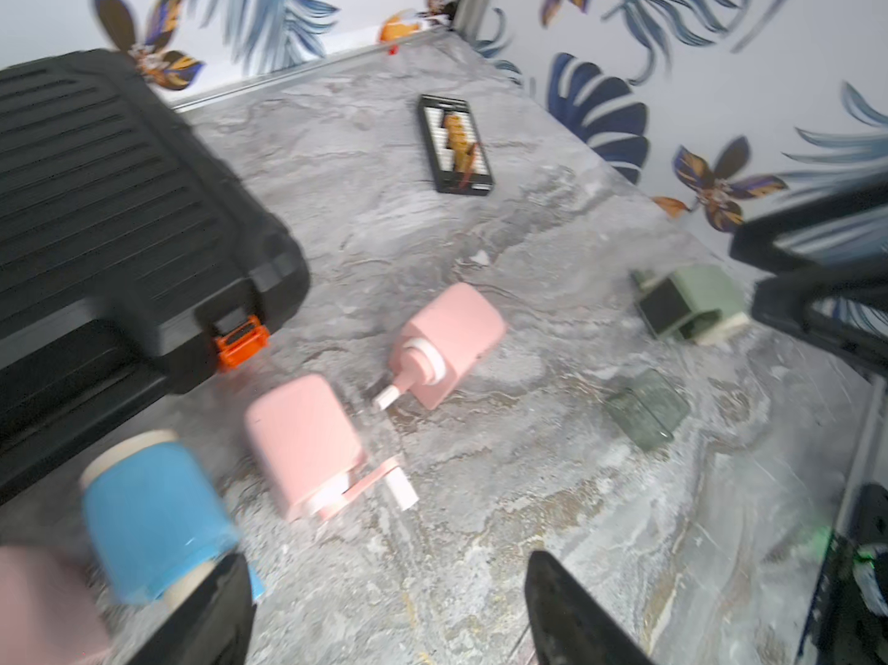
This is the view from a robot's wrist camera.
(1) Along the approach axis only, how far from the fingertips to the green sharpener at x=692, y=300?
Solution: 317 millimetres.
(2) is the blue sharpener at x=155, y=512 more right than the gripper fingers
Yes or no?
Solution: No.
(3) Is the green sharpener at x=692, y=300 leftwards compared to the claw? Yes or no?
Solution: No.
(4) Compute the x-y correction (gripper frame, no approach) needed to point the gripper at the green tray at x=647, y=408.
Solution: 249 millimetres to the right and 145 millimetres down.
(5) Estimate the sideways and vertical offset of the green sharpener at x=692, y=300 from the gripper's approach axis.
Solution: 296 millimetres to the right and 59 millimetres down.
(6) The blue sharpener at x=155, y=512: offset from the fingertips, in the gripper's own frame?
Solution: 114 millimetres to the left, 69 millimetres down and 81 millimetres forward.
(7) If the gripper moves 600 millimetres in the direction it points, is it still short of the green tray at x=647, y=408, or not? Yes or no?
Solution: No.
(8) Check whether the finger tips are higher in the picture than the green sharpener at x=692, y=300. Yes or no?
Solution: No.
